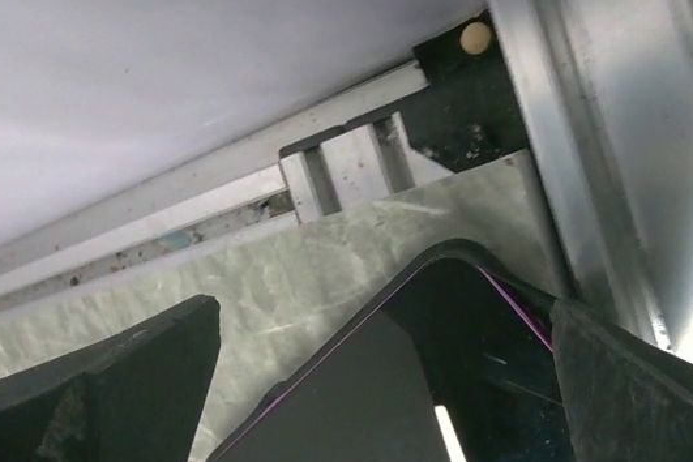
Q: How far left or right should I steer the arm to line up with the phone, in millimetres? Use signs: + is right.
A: +4
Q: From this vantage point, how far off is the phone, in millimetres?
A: 179
